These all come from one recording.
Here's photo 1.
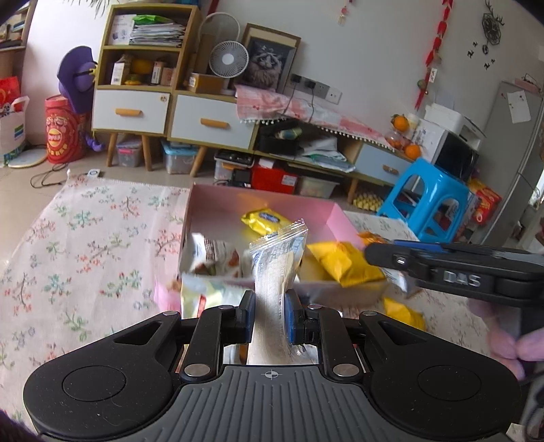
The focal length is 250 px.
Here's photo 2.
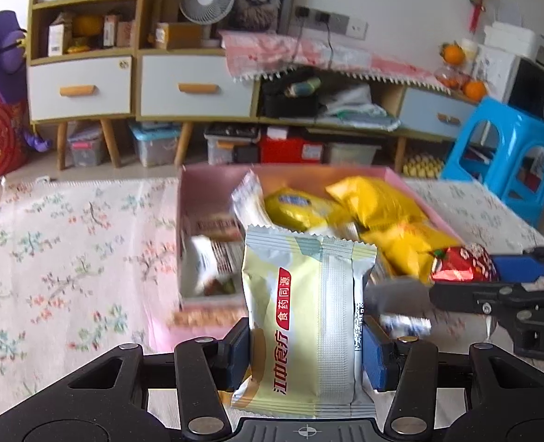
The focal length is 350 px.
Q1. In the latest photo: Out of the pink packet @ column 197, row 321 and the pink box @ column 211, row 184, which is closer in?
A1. The pink packet

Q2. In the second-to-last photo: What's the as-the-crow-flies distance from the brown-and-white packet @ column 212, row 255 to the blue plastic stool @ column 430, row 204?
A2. Approx. 43.9in

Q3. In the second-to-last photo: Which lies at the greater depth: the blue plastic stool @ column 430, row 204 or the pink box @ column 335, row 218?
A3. The blue plastic stool

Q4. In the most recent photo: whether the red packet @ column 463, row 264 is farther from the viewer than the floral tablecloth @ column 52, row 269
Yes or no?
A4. No

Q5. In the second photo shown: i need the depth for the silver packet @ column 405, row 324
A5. Approx. 9.1in

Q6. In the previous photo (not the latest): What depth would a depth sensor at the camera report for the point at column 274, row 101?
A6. Approx. 40.8in

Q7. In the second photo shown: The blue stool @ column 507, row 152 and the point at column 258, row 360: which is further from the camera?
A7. The blue stool @ column 507, row 152

